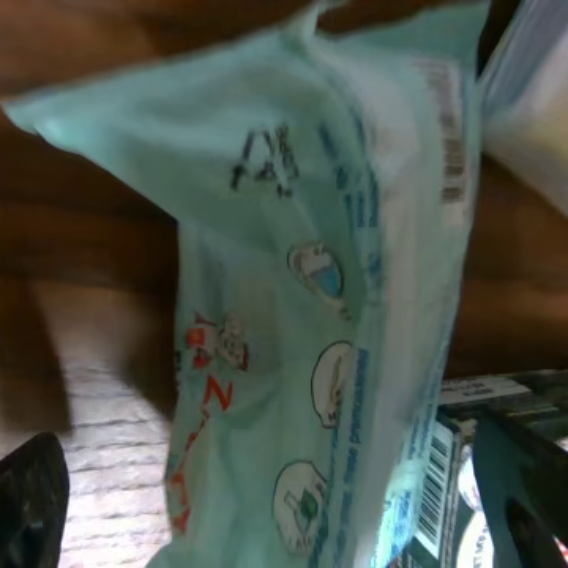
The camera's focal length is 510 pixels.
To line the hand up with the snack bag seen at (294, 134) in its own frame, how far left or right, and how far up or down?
Right by 0.2 inches; up by 2.3 inches.
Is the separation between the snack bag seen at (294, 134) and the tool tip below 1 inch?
No.
